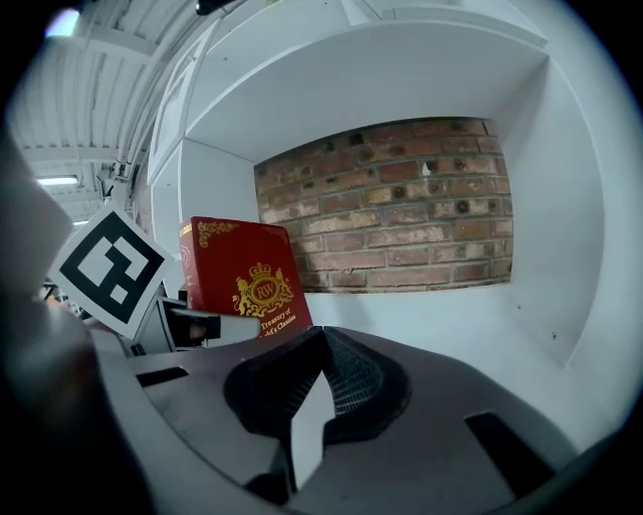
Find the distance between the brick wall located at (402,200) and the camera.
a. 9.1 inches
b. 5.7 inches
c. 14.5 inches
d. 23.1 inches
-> c.
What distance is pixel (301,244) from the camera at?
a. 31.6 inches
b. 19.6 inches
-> b.
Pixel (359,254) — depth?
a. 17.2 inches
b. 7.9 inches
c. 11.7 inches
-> a.
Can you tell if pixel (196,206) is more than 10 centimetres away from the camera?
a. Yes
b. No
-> a.
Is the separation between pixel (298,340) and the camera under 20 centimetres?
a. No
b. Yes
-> b.
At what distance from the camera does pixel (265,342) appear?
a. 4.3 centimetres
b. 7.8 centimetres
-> b.
